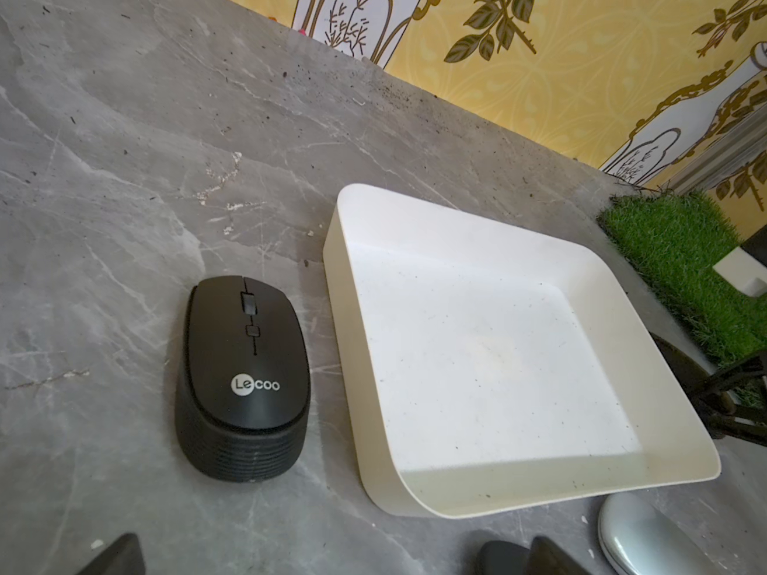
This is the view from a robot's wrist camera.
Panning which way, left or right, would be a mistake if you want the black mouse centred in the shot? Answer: Right.
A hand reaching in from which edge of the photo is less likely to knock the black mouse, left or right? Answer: Right.
